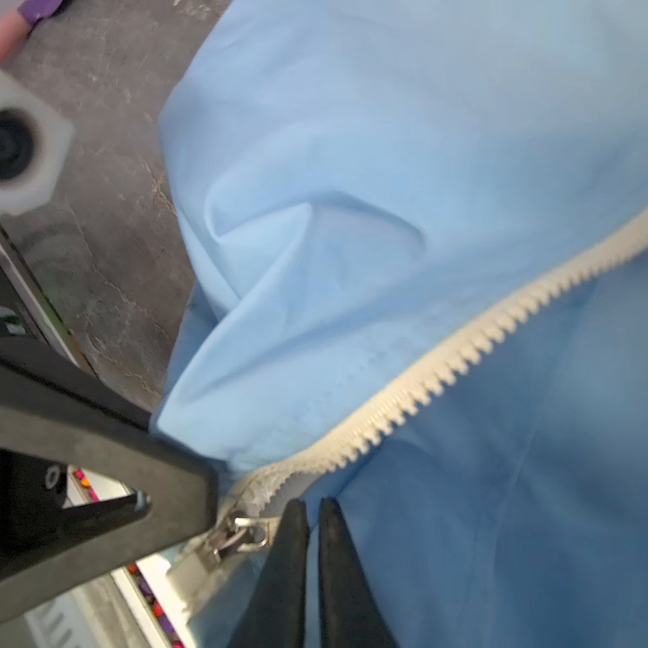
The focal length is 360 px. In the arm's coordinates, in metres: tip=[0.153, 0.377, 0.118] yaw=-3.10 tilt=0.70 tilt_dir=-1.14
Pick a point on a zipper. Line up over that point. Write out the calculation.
Zipper: pixel (351, 437)
Where the gripper would land: (369, 448)
Offset right in the picture ~ 0.013 m (measured parallel to the ground, though from here the point appears left of the landing spot)
Offset up in the picture ~ 0.020 m
Picture right, in the arm's axes = (cos(yaw), sin(yaw)) = (cos(-3.10), sin(-3.10)) = (-0.999, -0.042)
Picture up, in the arm's axes = (-sin(yaw), cos(yaw)) = (0.042, -0.999)
Move = offset right * picture right + offset up * picture up = 0.013 * (-0.999, -0.042) + 0.020 * (0.042, -0.999) = (-0.012, -0.021) m
Target = tip + move = (0.153, 0.377) + (-0.012, -0.021) = (0.141, 0.356) m
Length of the move = sqrt((-0.012)**2 + (-0.021)**2) = 0.024 m
Lined up before the move (within 0.02 m)? 0.024 >= 0.02, so no
